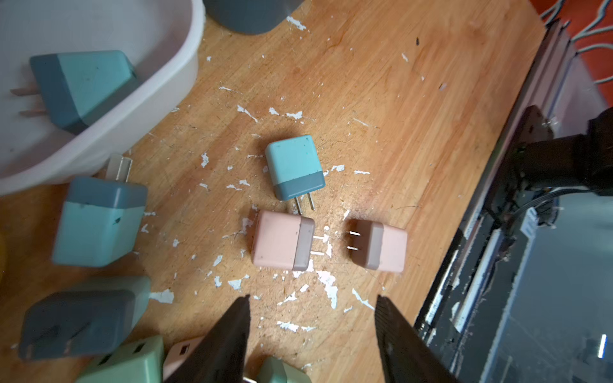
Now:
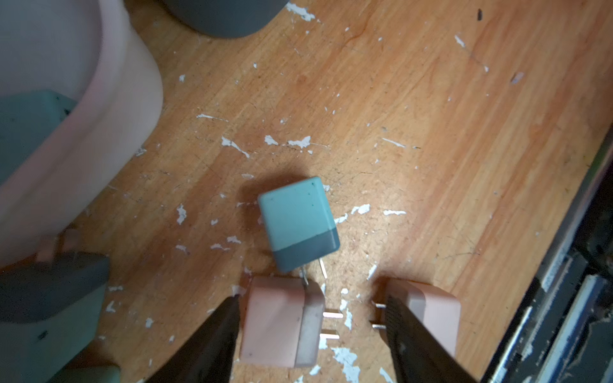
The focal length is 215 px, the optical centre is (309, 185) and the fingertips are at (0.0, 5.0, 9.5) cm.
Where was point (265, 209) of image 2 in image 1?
[273, 153]
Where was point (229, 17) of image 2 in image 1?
[247, 19]
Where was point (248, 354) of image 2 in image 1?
[260, 257]
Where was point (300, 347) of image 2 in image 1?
[297, 253]
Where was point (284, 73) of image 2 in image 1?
[284, 64]
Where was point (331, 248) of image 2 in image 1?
[319, 185]
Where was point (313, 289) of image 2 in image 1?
[306, 217]
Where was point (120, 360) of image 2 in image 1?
[151, 272]
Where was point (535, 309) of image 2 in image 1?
[460, 252]
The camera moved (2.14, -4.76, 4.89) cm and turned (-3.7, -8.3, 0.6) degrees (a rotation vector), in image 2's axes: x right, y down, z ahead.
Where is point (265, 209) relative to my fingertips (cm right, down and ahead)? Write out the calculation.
Same point in image 1: (273, 153)
Lens distortion: small
Corrected for the turn = (273, 153) rotated by (3.7, 8.3, -0.6) degrees = (304, 139)
Shift in y = 139 - 209 = -70 px
Pixels from centre = 139 - 185 = -46 px
Depth = (focal length * move down - pixels from centre * move ahead) / shift = (215 * (-4.76) - (-46) * 4.89) / (-70) = (-1023.4 - (-224.94)) / (-70) = -798.46 / (-70) = 11.4 cm
Right of the camera = (x - centre x) * depth / focal length = (265 - 309) * 11.4 / 215 = -2.3 cm
Down from the camera = (y - centre y) * depth / focal length = (209 - 185) * 11.4 / 215 = 1.3 cm
Offset = (right, down, depth) - fingertips = (-2.3, 1.3, 11.4) - (0.0, 5.0, 9.5) = (-2.3, -3.7, 1.9) cm
Between the fingers? no
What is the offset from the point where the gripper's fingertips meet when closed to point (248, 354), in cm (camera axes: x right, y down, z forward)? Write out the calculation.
Same point in image 1: (260, 257)
Lens distortion: small
Corrected for the turn = (260, 257) rotated by (3.7, 8.3, -0.6) degrees = (293, 241)
Shift in y = 241 - 354 = -113 px
Pixels from centre = 241 - 185 = 56 px
Depth = (focal length * move down - pixels from centre * move ahead) / shift = (215 * (-4.76) - 56 * 4.89) / (-113) = (-1023.4 - 273.84) / (-113) = -1297.24 / (-113) = 11.5 cm
Right of the camera ~ -3.3 cm
Down from the camera ~ 8.5 cm
Offset = (right, down, depth) - fingertips = (-3.3, 8.5, 11.5) - (0.0, 5.0, 9.5) = (-3.3, 3.5, 2.0) cm
Between the fingers? no
